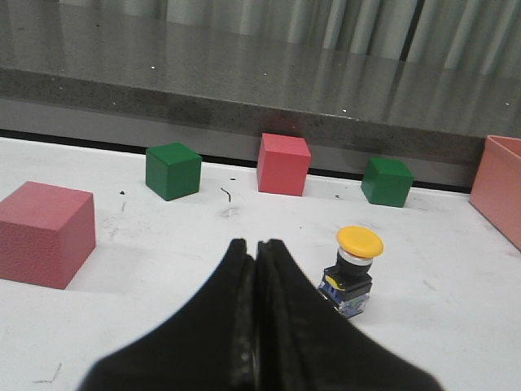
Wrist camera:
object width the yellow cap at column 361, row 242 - 4 cm
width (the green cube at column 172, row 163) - 6 cm
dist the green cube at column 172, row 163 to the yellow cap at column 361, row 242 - 23 cm
